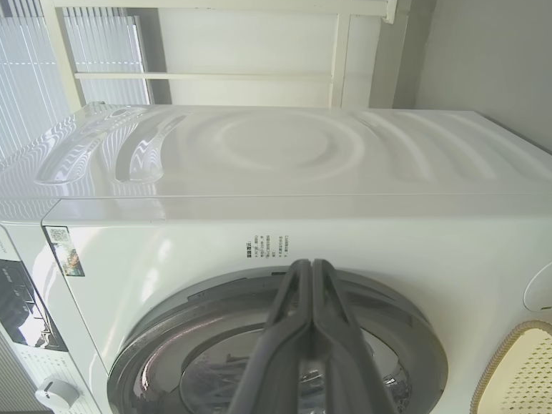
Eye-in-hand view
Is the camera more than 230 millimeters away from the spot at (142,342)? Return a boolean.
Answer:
true
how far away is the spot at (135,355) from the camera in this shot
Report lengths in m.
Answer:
0.428
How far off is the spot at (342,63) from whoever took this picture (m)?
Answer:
1.240
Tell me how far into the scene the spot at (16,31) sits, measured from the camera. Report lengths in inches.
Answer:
48.1
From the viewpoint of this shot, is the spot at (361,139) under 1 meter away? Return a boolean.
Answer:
true
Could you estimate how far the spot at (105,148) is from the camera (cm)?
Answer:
56.3
